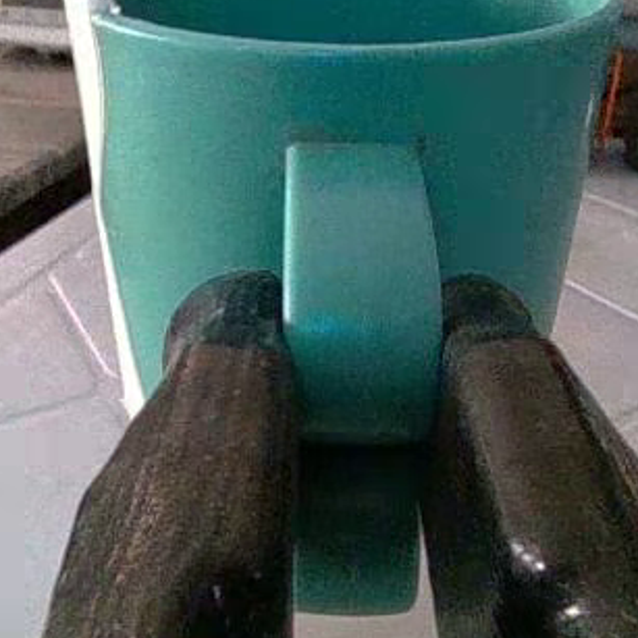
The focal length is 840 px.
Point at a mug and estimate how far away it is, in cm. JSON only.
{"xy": [354, 121], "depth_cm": 9.6}
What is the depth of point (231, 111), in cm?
9.8
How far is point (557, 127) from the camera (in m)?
0.11
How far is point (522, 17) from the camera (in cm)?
16.3
